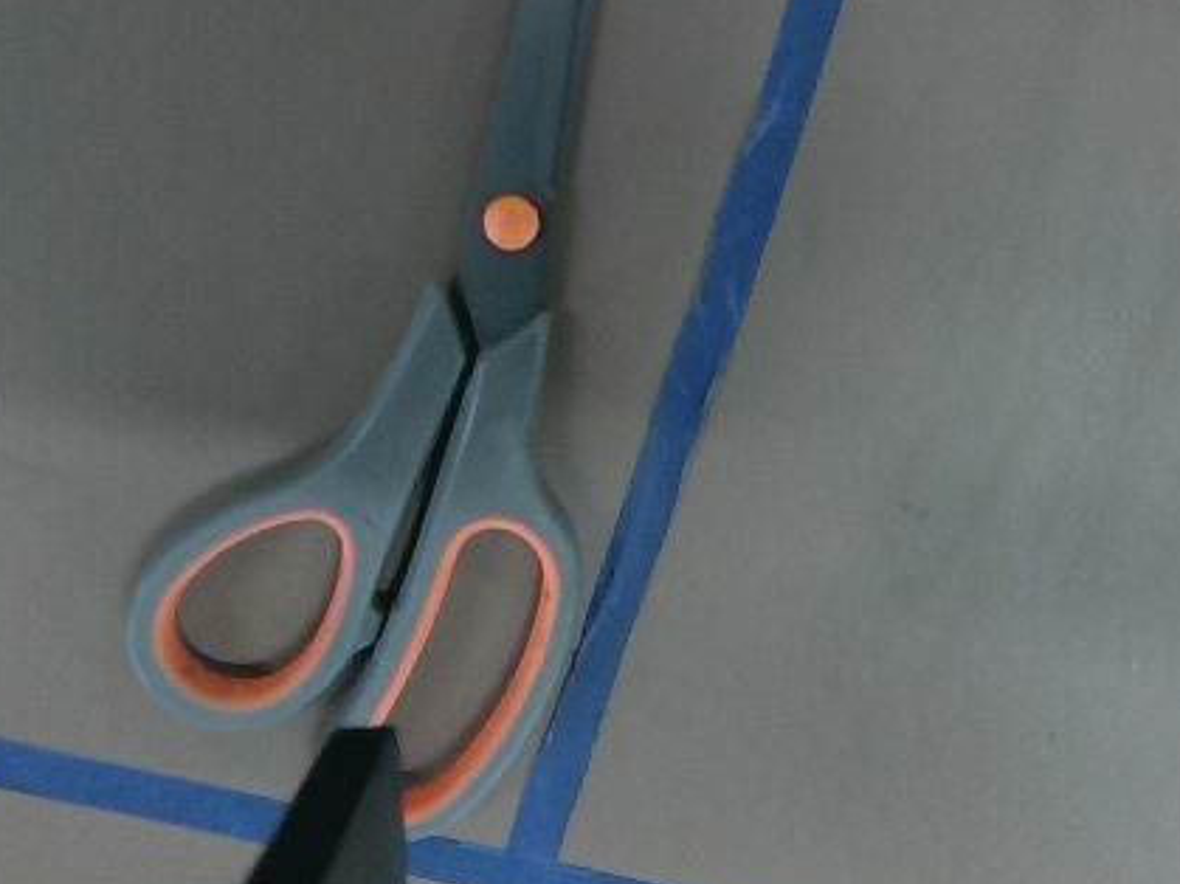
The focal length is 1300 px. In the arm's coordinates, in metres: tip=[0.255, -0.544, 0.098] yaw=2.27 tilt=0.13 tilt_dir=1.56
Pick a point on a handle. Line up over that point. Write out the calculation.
Handle: at (491, 491)
Spot straight below the gripper: (700, 480)
Gap right in the picture ≈ -0.041 m
Gap up in the picture ≈ 0.004 m
Picture right, in the arm's axes = (cos(yaw), sin(yaw)) = (cos(2.27), sin(2.27)) = (-0.644, 0.765)
Picture up, in the arm's axes = (-sin(yaw), cos(yaw)) = (-0.765, -0.644)
Move = gap right × picture right + gap up × picture up = -0.041 × (-0.644, 0.765) + 0.004 × (-0.765, -0.644) = (0.023, -0.034) m
Goal = tip + move = (0.255, -0.544) + (0.023, -0.034) = (0.278, -0.578) m
Distance to move = √(0.023² + (-0.034)²) = 0.041 m
Lined up before moving (within 0.02 m)? 0.041 ≥ 0.02, so no
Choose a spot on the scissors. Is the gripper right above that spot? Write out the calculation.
Scissors: at (429, 477)
Spot straight below the gripper: (700, 480)
Gap right in the picture ≈ -0.053 m
Gap up in the picture ≈ 0.005 m
Picture right, in the arm's axes = (cos(yaw), sin(yaw)) = (cos(2.27), sin(2.27)) = (-0.644, 0.765)
Picture up, in the arm's axes = (-sin(yaw), cos(yaw)) = (-0.765, -0.644)
Move = gap right × picture right + gap up × picture up = -0.053 × (-0.644, 0.765) + 0.005 × (-0.765, -0.644) = (0.030, -0.044) m
Goal = tip + move = (0.255, -0.544) + (0.030, -0.044) = (0.285, -0.588) m
Distance to move = √(0.030² + (-0.044)²) = 0.053 m
Lined up (within 0.02 m)? 0.053 ≥ 0.02, so no
